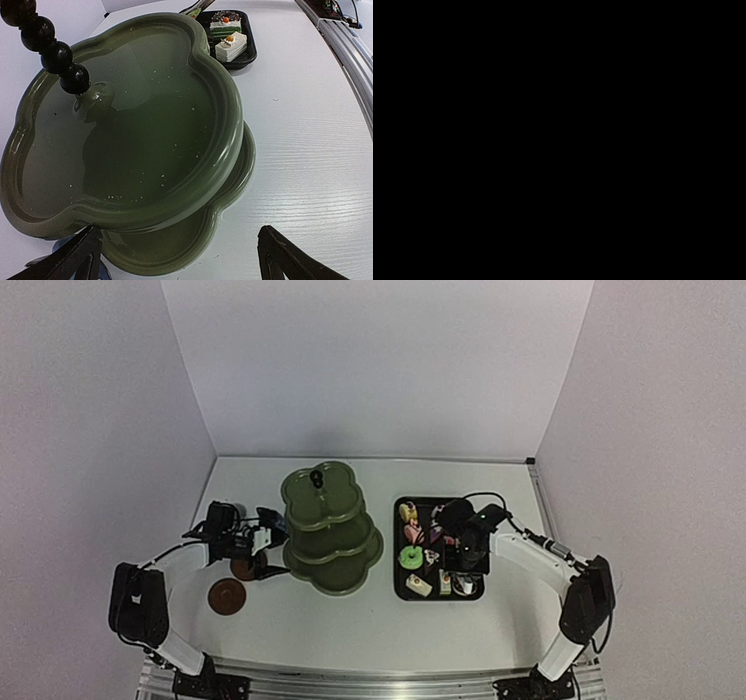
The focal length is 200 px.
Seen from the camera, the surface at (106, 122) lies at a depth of 14 cm.
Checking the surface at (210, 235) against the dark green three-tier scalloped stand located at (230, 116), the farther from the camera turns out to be the surface at (210, 235).
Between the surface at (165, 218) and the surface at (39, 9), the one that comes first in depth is the surface at (165, 218).
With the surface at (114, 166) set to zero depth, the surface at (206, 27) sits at 32 cm.
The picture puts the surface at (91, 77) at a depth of 17 cm.
